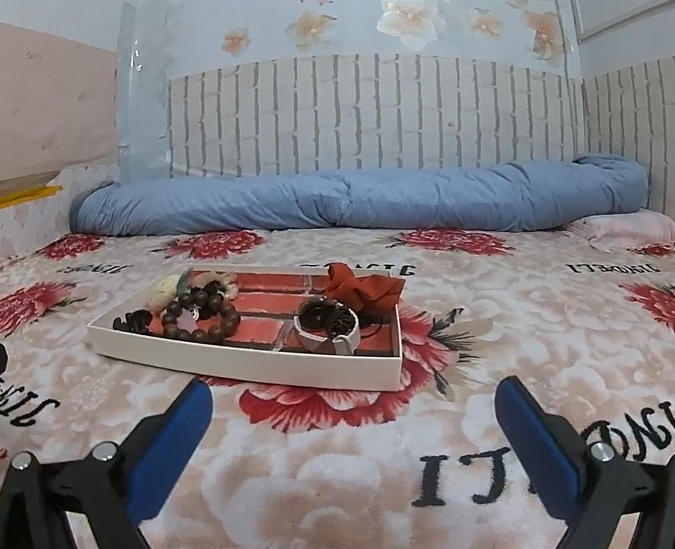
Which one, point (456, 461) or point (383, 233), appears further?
point (383, 233)

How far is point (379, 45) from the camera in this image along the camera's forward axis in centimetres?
112.9

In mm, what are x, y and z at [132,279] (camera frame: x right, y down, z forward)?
(-381, 9, 559)

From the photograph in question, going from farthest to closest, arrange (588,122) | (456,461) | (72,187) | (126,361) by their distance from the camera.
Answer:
(588,122), (72,187), (126,361), (456,461)

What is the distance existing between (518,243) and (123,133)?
5.192 feet

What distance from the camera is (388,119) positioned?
4.019 feet

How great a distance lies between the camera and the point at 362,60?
3.793 ft

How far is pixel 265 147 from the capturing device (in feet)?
4.231

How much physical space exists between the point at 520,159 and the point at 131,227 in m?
1.476

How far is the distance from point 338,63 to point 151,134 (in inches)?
33.71

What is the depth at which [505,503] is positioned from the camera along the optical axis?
153mm

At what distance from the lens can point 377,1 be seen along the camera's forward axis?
106.4 centimetres

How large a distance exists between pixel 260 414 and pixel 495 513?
184mm

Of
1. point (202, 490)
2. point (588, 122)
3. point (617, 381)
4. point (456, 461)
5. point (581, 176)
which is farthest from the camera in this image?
point (588, 122)

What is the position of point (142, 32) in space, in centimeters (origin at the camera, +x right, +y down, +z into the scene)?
(-91.5, -111.7, 110.4)

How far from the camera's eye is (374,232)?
2.850 ft

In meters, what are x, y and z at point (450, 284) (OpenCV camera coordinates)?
(0.173, 0.016, 0.508)

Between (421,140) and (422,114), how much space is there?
105 mm

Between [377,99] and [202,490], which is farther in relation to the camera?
[377,99]

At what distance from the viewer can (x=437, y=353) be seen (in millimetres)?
333

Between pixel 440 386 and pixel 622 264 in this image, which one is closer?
pixel 440 386

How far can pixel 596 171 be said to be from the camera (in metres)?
0.797

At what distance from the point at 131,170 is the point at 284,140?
2.384 feet
